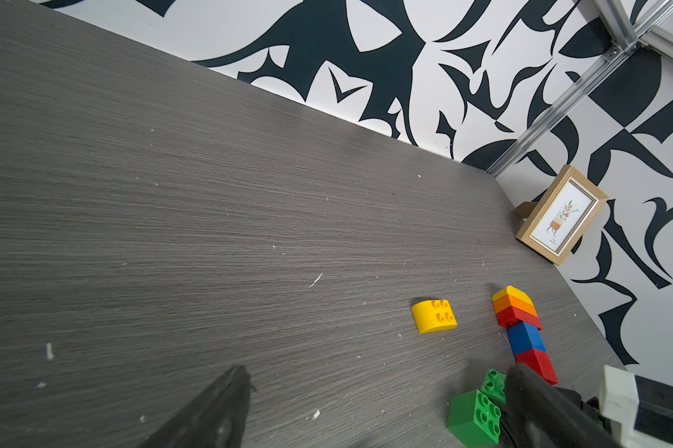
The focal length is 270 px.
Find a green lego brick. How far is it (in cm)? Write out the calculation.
Pixel: (474, 413)
Endpoints: (447, 417), (499, 420)
Apparent span = √((499 - 447)² + (420 - 417)²) = 52 px
Physical span ≈ 5.0 cm
Depth = focal length × physical span / apparent span = 270 × 5.0 / 52 = 26.0 cm
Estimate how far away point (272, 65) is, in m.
0.470
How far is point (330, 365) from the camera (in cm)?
25.0
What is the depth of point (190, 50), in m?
0.413
